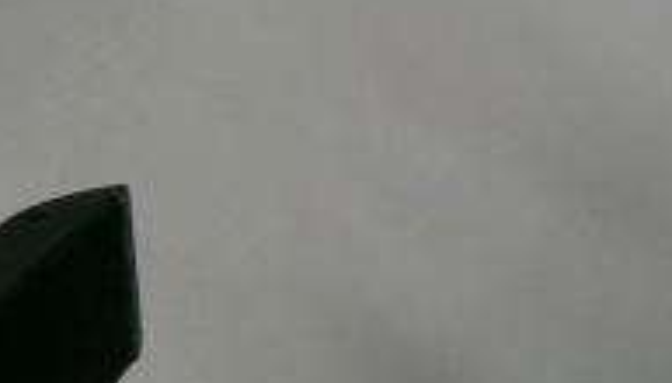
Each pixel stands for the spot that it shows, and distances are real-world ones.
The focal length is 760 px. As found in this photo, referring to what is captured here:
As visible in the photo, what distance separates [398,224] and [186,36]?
119 millimetres

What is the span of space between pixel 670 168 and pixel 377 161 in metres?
0.075

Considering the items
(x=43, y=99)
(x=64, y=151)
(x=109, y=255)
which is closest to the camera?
(x=109, y=255)

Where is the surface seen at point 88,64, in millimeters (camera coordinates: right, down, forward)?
(-87, -46, 278)

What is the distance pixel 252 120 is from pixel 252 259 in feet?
0.163

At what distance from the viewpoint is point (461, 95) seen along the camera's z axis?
0.208 metres

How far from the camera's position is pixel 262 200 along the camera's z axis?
0.212m

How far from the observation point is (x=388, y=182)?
200 millimetres

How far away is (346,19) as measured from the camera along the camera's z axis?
244mm

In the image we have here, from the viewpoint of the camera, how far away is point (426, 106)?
0.691ft

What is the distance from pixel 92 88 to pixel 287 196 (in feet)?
0.324

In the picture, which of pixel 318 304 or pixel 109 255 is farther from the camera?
pixel 318 304

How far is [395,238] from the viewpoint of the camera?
0.190 meters

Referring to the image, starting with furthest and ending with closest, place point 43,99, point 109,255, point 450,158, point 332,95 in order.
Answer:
point 43,99 > point 332,95 > point 450,158 > point 109,255

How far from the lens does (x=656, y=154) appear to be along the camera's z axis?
0.175 metres

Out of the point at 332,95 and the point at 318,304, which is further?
the point at 332,95

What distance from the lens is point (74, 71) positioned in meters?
0.278

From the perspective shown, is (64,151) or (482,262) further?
(64,151)

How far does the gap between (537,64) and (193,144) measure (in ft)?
0.346

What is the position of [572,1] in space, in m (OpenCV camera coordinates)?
(0.069, -0.056, 0.213)

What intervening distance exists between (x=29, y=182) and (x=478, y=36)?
0.148 metres

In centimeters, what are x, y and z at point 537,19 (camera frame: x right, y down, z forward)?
(5.9, -5.0, 21.4)

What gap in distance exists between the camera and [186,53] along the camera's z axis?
26.3cm
